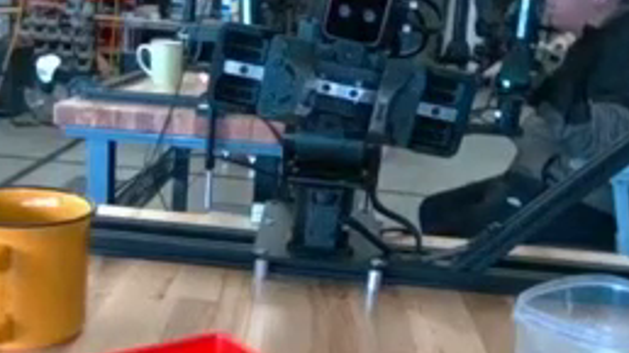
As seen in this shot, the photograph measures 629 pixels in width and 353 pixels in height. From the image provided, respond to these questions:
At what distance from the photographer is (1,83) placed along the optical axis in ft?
14.57

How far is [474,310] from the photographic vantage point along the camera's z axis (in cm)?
71.2

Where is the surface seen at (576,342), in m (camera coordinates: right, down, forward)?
(0.192, 0.123, 0.587)

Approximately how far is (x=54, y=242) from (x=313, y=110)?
0.21 m

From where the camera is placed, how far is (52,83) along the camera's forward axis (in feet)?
14.01

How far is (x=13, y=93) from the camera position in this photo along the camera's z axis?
4466 mm

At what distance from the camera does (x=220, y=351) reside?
447 millimetres

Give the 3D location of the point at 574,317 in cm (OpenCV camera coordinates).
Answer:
(21.9, 12.1, 67.9)

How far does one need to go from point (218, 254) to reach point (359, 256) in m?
0.14

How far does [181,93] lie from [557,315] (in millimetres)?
1517

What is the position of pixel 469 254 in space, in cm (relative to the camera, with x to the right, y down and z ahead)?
(15.0, 7.8, 78.7)

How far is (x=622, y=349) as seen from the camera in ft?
1.94

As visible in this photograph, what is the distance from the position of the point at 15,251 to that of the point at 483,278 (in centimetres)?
45.1

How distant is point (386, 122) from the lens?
580 mm

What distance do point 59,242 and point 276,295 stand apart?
0.23 meters

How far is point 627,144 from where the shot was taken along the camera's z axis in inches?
30.13

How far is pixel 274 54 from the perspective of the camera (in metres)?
0.57

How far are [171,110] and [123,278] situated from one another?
1249 millimetres
